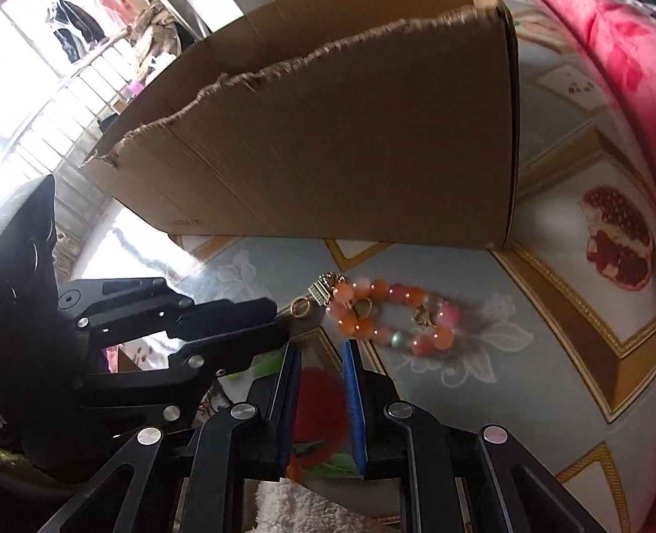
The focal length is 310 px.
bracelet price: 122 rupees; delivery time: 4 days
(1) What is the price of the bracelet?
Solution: The bracelet costs 122 rupees.
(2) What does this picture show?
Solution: Your black gripper is reaching toward a beaded bracelet lying on a patterned surface in front of an open cardboard box.
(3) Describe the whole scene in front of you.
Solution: A bracelet of orange and pink beads lies on a surface printed with fruit and gold frames, with an open cardboard box behind it. Your black gripper fingers are at the bottom, near the bracelet. In the bright background there is a railing with clothes hanging by it, and something pink is at the right edge.
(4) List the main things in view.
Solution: Beaded bracelet, cardboard box, patterned tablecloth, whitish cloth, railing, black gripper.
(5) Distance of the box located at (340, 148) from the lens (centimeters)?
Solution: 11.3
